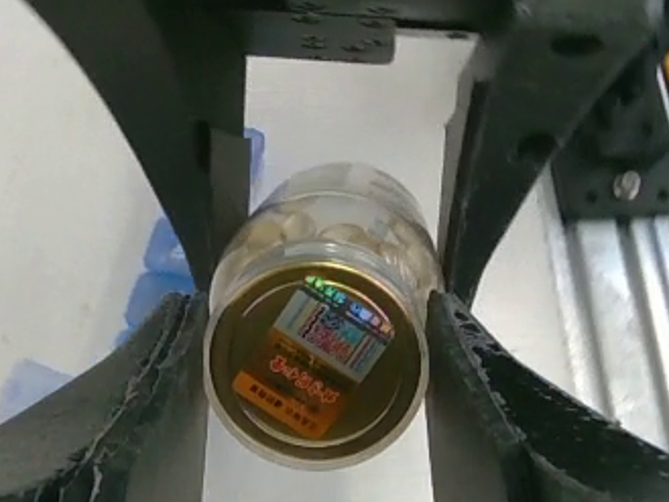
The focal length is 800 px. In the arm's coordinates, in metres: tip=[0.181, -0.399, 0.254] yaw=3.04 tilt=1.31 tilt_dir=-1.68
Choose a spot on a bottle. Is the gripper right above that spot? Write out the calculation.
Bottle: at (330, 273)
Spot straight below the gripper: (324, 315)
Gap right in the image ≈ 0.000 m
Gap up in the image ≈ 0.002 m
Image right, in the arm's axes = (cos(yaw), sin(yaw)) = (cos(3.04), sin(3.04)) = (-0.995, 0.101)
Image up, in the arm's axes = (-sin(yaw), cos(yaw)) = (-0.101, -0.995)
Move = gap right × image right + gap up × image up = 0.000 × (-0.995, 0.101) + 0.002 × (-0.101, -0.995) = (0.000, -0.002) m
New position = tip + move = (0.181, -0.399) + (0.000, -0.002) = (0.181, -0.401) m
Distance to move = √(0.000² + (-0.002)²) = 0.002 m
Lined up (within 0.02 m)? 0.002 < 0.02, so yes
